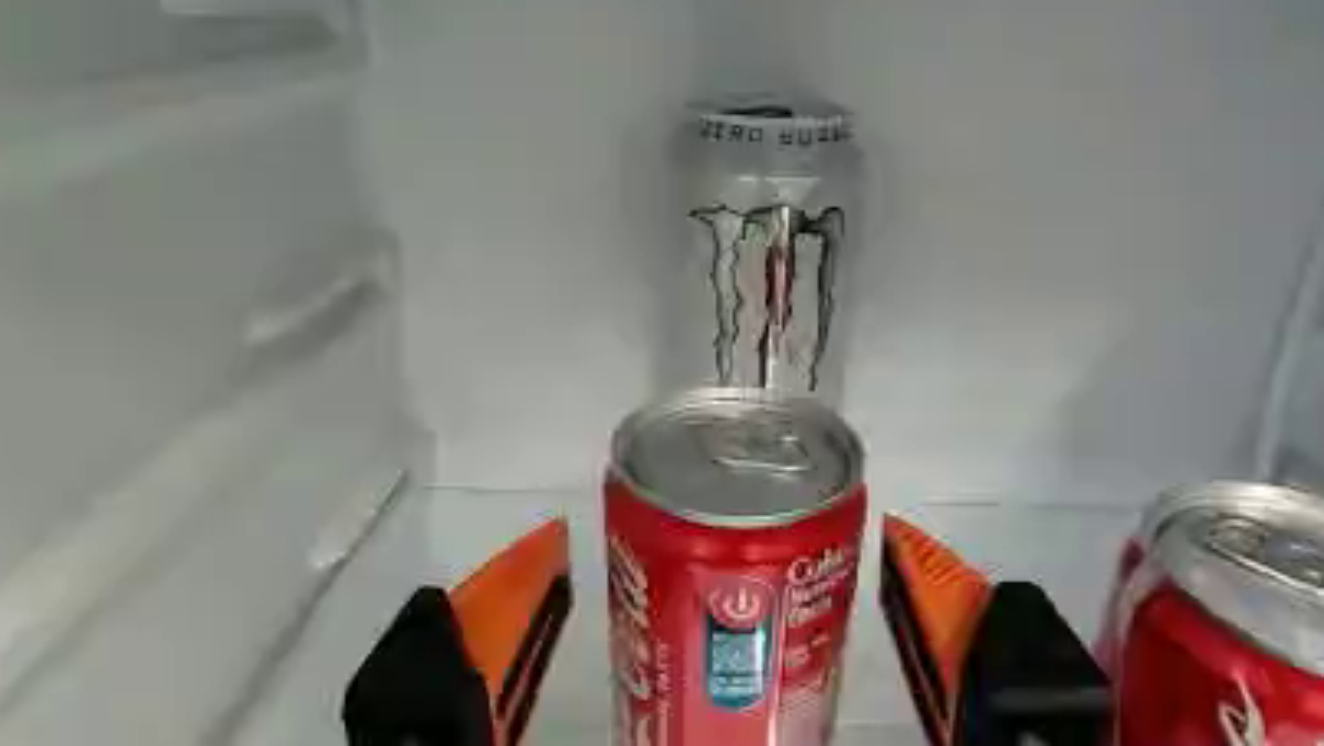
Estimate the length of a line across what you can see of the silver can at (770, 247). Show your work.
Physical size ≈ 5.4 cm
Edge pixels: (679, 242), (850, 253)
Size in the image = √((850 - 679)² + (253 - 242)²) = 171 px
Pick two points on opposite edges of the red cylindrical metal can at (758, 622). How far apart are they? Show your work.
Physical size ≈ 4.9 cm
Edge pixels: (612, 622), (845, 622)
Size in the image = 845 - 612 = 233 px
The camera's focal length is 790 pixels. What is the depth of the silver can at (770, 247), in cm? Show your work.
Distance from the camera = focal length × physical size / size in the image = 790 × 5.4 / 171 = 24.9 cm
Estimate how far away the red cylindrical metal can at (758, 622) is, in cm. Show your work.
Distance from the camera = focal length × physical size / size in the image = 790 × 4.9 / 233 = 16.6 cm
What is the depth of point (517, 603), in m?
0.16
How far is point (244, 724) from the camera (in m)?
0.23
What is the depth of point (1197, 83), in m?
0.28
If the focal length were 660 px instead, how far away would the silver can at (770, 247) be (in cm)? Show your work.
Distance from the camera = focal length × physical size / size in the image = 660 × 5.4 / 171 = 20.8 cm
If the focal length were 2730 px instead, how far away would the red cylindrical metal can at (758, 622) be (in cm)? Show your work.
Distance from the camera = focal length × physical size / size in the image = 2730 × 4.9 / 233 = 57.4 cm
